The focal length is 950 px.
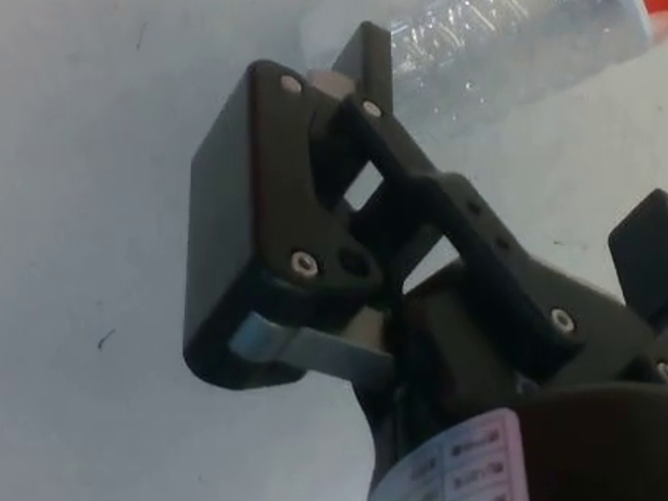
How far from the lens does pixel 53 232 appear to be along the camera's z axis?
1.423 ft

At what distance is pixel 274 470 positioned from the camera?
0.56m

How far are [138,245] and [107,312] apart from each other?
4.8 cm

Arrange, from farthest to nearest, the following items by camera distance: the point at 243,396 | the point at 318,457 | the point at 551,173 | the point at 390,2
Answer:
the point at 318,457
the point at 243,396
the point at 551,173
the point at 390,2

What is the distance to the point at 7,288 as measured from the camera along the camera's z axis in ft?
1.50

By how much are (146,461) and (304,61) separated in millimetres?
274

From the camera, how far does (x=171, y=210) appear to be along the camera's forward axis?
0.43 meters

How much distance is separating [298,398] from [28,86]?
0.717 ft

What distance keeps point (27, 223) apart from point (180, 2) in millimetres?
131

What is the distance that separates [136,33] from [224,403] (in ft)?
0.73

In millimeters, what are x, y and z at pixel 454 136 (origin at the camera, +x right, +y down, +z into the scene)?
(51, -48, 404)

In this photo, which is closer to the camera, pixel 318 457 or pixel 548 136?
pixel 548 136

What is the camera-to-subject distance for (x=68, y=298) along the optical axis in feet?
1.51

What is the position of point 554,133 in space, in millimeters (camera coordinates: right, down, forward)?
(95, -50, 404)

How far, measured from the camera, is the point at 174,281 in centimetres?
45.5

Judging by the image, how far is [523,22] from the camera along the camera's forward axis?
14.48 inches

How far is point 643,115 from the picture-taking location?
0.40m

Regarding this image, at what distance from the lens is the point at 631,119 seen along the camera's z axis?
0.40 meters

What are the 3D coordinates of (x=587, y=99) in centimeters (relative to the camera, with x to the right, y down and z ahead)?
(10.6, -6.3, 39.3)

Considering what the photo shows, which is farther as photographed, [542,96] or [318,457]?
[318,457]

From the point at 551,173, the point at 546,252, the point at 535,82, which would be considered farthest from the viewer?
the point at 546,252

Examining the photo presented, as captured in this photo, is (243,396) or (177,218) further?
(243,396)

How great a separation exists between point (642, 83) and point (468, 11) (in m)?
0.08
